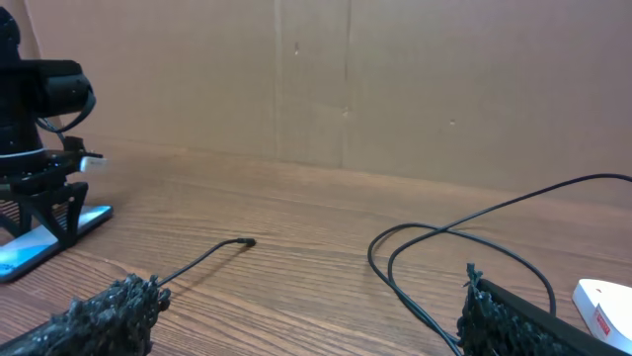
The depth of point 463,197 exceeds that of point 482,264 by 0.157 m.
